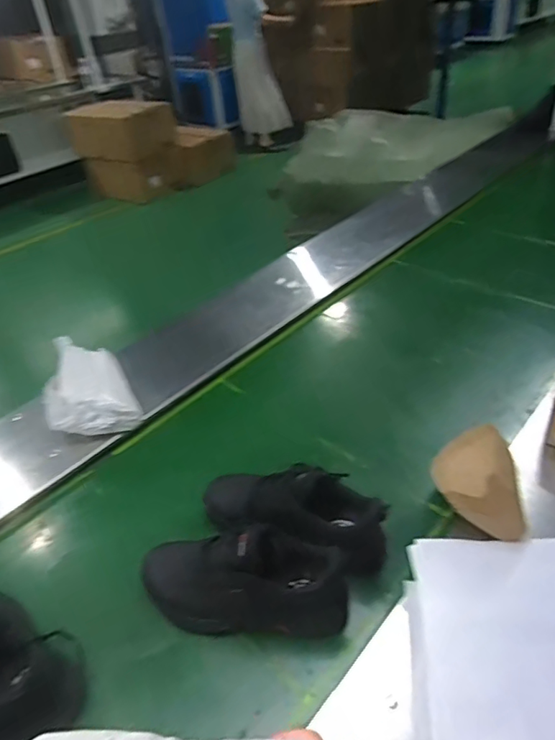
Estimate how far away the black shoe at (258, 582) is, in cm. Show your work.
Opposite edges: (142, 578), (347, 583)
Actual size across the line of sight ≈ 26.7 cm
Apparent size = √((347 − 142)² + (583 − 578)²) = 205 px
Focal length ≈ 510 px
Depth = focal length × actual size ÷ apparent size = 510 × 26.7 ÷ 205 = 66.4 cm
